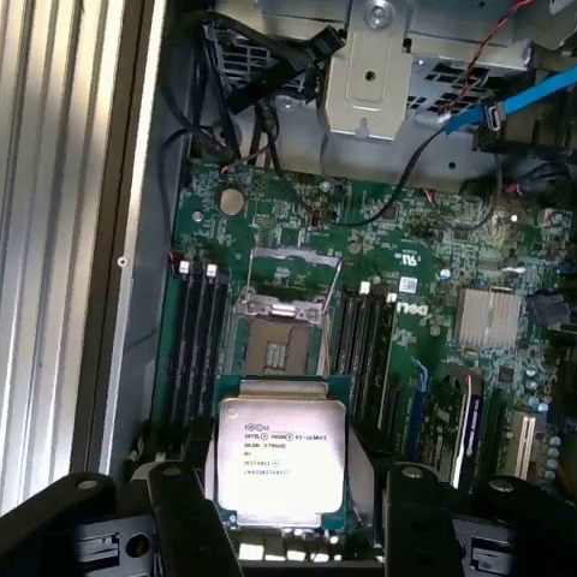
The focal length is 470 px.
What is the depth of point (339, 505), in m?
0.14
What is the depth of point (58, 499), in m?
0.09
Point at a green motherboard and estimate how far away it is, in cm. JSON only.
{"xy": [428, 271], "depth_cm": 36.8}
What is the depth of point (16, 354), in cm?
39.7
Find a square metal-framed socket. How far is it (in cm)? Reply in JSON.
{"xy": [280, 332], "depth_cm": 36.6}
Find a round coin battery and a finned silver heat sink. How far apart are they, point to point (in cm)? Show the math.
Round coin battery: pixel (232, 201), depth ≈ 36.3 cm
Finned silver heat sink: pixel (491, 320), depth ≈ 35.8 cm
Gap in the image plane ≈ 21.7 cm
Depth gap = 36.3 - 35.8 = 0.5 cm
Total distance = √(gap in the image plane² + depth gap²) = √(21.7² + 0.5²) = 21.7 cm
